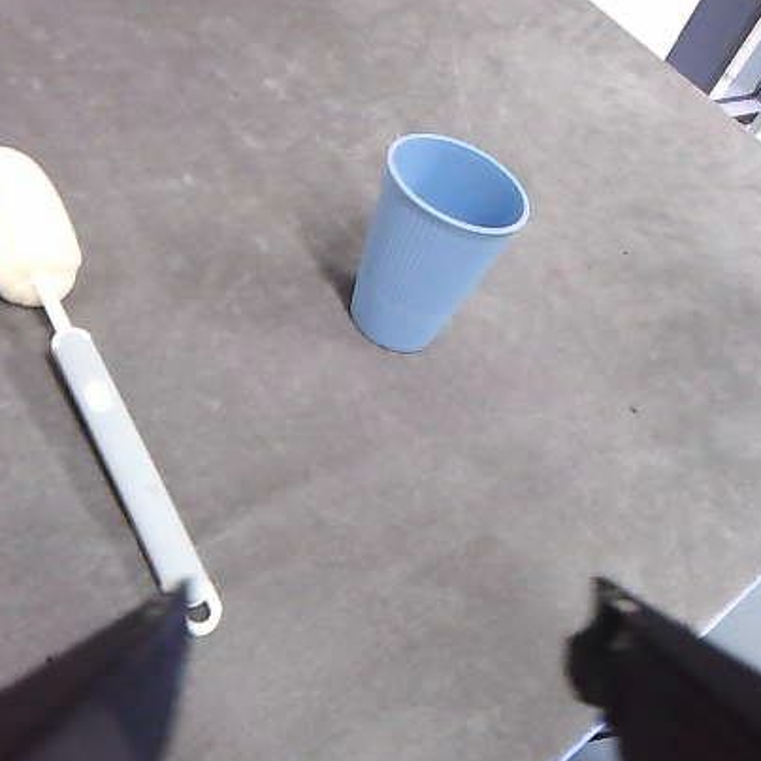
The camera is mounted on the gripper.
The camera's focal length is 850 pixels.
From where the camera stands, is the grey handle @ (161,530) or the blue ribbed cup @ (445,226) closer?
The grey handle.
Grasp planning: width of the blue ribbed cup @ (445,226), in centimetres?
6.9 centimetres.
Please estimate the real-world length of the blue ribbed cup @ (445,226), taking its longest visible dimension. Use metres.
0.120 metres.
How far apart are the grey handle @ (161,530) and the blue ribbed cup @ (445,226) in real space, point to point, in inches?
8.0 inches.
